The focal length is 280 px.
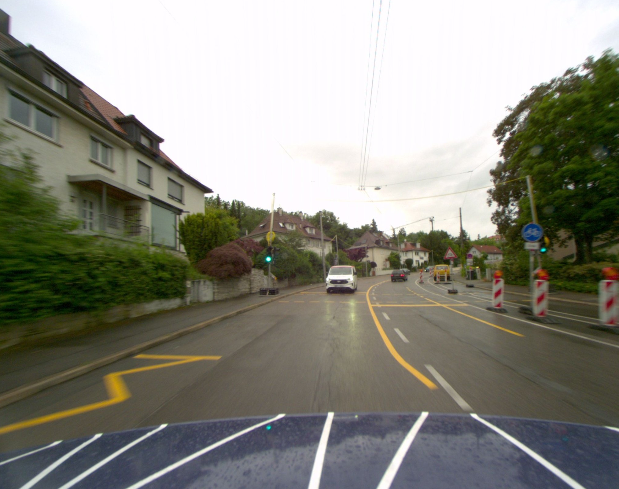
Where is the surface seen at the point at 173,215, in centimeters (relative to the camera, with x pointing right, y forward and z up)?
(-791, 1735, 161)

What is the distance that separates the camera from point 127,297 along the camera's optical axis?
28.6 feet

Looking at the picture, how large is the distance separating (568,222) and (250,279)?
18872 millimetres

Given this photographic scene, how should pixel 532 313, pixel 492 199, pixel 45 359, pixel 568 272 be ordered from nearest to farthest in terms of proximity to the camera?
1. pixel 45 359
2. pixel 532 313
3. pixel 568 272
4. pixel 492 199

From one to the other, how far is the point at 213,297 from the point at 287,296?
4.43 m

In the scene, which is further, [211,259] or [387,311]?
[211,259]

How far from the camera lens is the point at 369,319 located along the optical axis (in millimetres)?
9095

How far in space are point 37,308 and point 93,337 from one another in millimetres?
1289

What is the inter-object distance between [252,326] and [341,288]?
1196 cm

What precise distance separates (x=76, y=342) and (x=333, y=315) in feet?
23.5

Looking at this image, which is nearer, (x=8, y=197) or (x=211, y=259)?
(x=8, y=197)

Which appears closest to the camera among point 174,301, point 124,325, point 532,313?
point 532,313

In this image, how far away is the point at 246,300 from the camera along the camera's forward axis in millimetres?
14606

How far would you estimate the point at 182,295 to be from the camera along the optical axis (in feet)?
37.4

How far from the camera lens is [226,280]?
49.1ft

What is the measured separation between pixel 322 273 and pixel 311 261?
81.0 inches

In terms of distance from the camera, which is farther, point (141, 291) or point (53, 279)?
point (141, 291)

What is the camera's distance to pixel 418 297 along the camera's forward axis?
15829mm

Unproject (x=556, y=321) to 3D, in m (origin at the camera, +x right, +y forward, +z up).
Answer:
(6.78, 6.91, -2.10)

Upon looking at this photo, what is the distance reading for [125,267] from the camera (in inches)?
334

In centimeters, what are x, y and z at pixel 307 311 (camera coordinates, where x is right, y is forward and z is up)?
(-6, 1141, -280)

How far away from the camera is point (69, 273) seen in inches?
270

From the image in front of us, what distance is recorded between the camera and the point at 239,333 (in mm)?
7693
